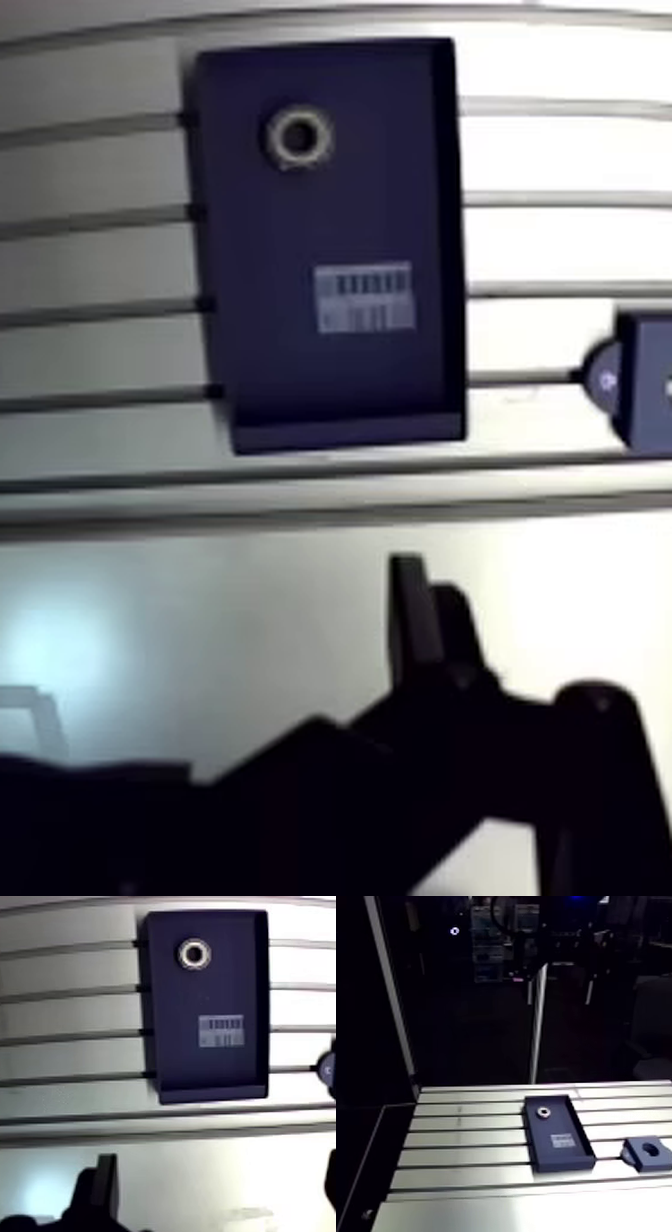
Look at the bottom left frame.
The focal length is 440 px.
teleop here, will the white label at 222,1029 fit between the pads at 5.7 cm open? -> Yes
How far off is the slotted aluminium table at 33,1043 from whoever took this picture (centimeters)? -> Somewhere near 48.3 cm.
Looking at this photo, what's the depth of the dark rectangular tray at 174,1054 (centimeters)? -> About 48.4 cm.
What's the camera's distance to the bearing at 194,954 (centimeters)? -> It's about 43.8 cm away.
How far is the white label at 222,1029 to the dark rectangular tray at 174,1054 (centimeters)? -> ~6.0 cm
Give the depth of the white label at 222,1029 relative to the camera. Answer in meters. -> It's 0.474 m away.
